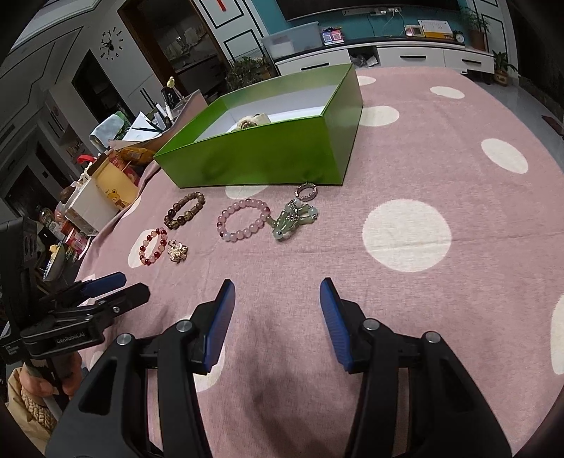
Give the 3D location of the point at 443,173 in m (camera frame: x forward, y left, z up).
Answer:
(0.159, -0.157, 0.053)

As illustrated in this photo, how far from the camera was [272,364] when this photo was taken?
4.88 inches

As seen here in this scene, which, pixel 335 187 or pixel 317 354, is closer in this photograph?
pixel 317 354

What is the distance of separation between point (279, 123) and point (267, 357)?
0.584 ft

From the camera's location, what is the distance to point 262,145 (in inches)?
7.65

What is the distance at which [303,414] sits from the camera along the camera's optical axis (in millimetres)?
95

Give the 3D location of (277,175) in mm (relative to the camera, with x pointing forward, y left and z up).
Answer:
(223, 2, 56)

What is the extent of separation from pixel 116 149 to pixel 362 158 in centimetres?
56.2

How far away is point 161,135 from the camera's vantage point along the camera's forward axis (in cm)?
44.2

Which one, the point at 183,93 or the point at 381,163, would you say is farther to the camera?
the point at 183,93

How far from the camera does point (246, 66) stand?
1516 millimetres

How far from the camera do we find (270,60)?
57.95 inches

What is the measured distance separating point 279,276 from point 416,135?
0.224 m

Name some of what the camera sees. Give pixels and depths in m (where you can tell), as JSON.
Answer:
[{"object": "brown bead bracelet", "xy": [202, 200]}, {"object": "open green box", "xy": [265, 159], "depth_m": 0.208}, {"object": "bear-printed carton", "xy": [115, 189], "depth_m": 0.373}, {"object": "small stone ring", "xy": [299, 192]}, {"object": "green jade charm", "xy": [289, 222], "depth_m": 0.189}, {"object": "gold flower brooch", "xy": [177, 251], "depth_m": 0.216}]

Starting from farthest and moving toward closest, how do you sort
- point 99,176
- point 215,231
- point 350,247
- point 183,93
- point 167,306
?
point 183,93 > point 99,176 > point 215,231 > point 167,306 > point 350,247

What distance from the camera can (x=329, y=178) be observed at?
0.198 meters

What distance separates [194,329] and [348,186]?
0.175m

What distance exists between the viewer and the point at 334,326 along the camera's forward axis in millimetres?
87
